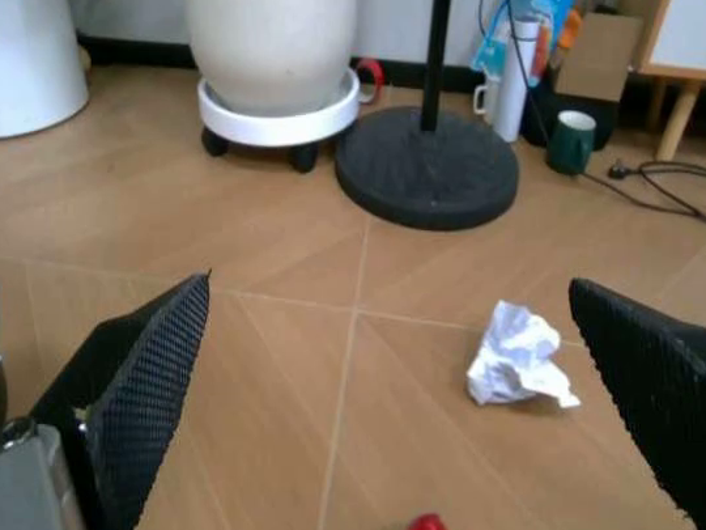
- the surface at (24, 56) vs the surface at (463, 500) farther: the surface at (24, 56)
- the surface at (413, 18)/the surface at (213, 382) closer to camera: the surface at (213, 382)
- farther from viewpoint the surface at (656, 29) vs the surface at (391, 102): the surface at (391, 102)
